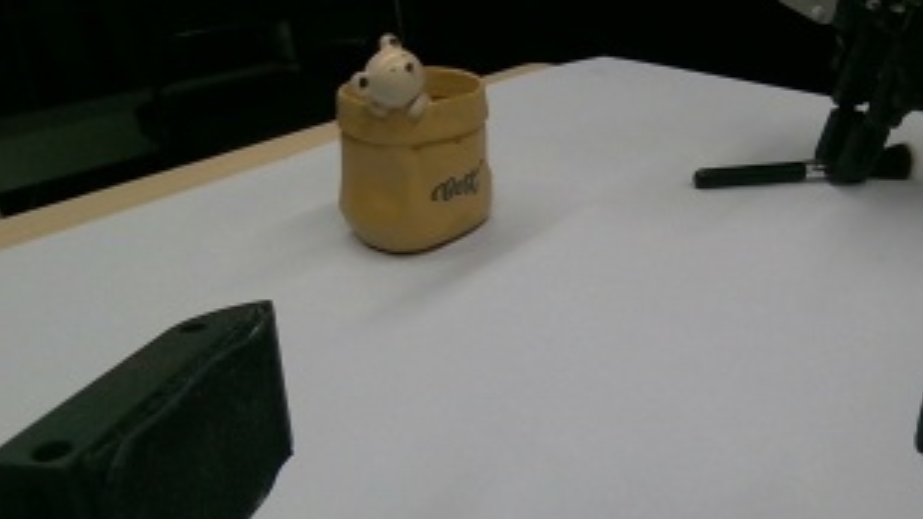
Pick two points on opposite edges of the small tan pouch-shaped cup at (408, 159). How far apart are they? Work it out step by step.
Actual size ≈ 7.4 cm
Opposite edges: (341, 161), (485, 157)
Apparent size = √((485 − 341)² + (161 − 157)²) = 144 px
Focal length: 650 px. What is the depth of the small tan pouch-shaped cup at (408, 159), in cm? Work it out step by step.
Distance = focal length × actual size ÷ apparent size = 650 × 7.4 ÷ 144 = 33.4 cm
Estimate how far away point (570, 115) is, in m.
0.55
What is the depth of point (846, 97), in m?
0.41
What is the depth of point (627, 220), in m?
0.38
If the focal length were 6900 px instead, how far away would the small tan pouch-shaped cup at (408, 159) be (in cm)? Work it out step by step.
Distance = focal length × actual size ÷ apparent size = 6900 × 7.4 ÷ 144 = 354.6 cm
